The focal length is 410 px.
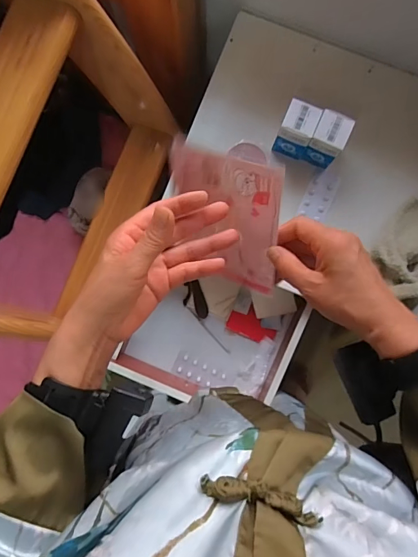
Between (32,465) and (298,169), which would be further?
(298,169)

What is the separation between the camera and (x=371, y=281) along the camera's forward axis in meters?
0.333

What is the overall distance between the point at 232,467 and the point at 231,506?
31 mm

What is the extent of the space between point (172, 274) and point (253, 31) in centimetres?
48.7

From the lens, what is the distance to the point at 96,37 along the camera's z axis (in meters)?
0.484

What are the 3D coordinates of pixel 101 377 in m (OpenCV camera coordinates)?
(-0.091, 0.084, 0.345)

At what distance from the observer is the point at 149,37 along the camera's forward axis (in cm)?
62.4

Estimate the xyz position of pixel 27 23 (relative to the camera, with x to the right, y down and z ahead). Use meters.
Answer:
(-0.197, -0.277, 0.442)

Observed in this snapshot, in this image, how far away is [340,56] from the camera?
645mm

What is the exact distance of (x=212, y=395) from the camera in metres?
0.493

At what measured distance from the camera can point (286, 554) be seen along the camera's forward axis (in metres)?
0.244

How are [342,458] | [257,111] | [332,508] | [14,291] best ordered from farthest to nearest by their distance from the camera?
[14,291] > [257,111] > [342,458] > [332,508]

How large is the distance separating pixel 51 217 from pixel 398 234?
683mm

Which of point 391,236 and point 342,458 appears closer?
point 342,458

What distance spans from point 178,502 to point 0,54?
475 mm

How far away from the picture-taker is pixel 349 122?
560mm

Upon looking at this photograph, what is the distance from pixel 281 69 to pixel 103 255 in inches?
19.22

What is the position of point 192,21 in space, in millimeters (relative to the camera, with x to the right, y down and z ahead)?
(-25, -405, 640)

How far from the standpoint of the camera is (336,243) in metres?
0.336

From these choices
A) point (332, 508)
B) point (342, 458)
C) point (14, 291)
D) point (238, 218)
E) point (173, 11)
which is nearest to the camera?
point (332, 508)

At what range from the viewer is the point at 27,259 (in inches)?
34.87

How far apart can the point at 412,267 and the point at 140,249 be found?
45.4 centimetres
